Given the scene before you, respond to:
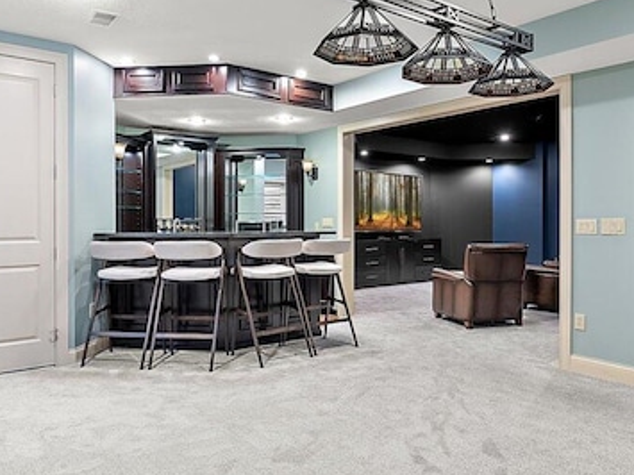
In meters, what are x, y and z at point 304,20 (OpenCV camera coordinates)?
(-0.09, -1.52, 3.85)

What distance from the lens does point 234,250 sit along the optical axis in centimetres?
478

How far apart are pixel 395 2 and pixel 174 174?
5.13 meters

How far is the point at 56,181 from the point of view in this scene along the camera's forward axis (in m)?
4.32

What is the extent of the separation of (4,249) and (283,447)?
2.70 meters

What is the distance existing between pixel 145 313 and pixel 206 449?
2258 mm

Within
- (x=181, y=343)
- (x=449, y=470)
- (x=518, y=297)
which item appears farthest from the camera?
(x=518, y=297)

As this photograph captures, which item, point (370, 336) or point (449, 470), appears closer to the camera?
point (449, 470)

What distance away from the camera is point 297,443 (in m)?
2.80

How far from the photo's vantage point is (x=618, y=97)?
3.88 meters

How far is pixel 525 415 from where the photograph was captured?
3220 millimetres

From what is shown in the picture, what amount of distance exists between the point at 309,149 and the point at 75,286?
11.1ft

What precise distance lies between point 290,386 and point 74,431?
1.36m

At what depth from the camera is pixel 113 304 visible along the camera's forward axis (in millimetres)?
4799

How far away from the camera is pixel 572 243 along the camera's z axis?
13.8ft

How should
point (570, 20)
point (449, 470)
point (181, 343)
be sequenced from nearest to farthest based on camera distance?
point (449, 470)
point (570, 20)
point (181, 343)

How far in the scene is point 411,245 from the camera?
1007 cm

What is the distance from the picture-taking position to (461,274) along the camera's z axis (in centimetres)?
617

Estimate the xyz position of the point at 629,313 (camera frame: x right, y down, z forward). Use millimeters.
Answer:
(2192, 529, 3879)

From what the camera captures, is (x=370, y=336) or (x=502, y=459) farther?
(x=370, y=336)

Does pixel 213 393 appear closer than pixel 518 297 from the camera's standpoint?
Yes

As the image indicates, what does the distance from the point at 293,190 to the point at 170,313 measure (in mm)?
2700

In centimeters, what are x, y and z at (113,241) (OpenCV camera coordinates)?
(-163, 3, 447)
